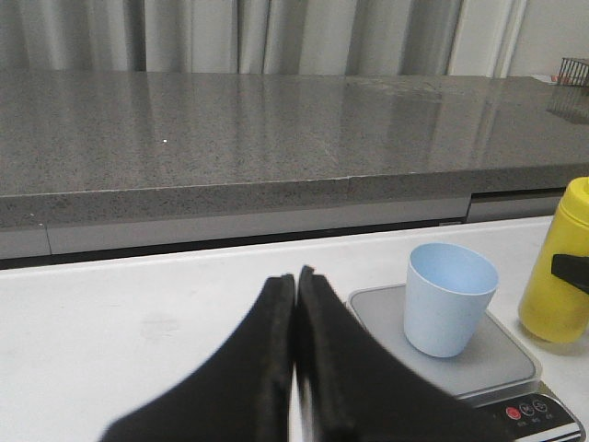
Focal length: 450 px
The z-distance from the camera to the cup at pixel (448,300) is 359 mm.
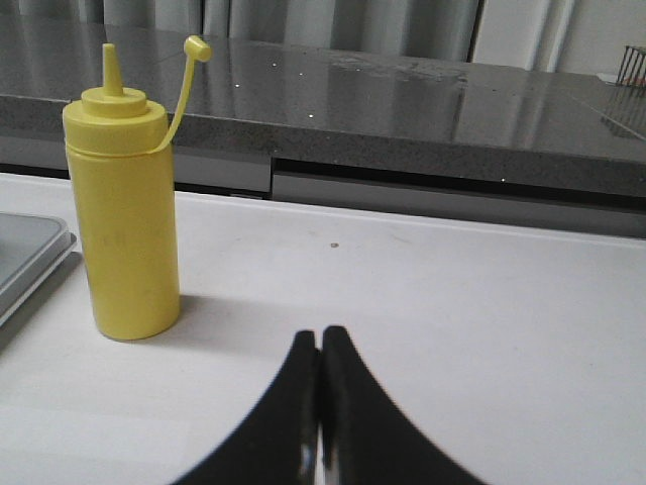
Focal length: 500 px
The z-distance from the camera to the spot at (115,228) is 318 mm.
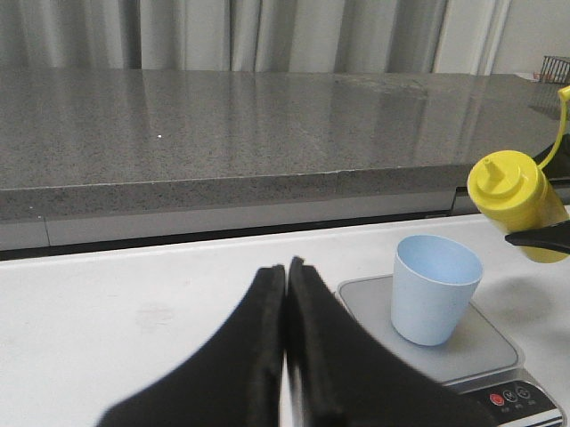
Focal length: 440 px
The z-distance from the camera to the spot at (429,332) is 389 mm.
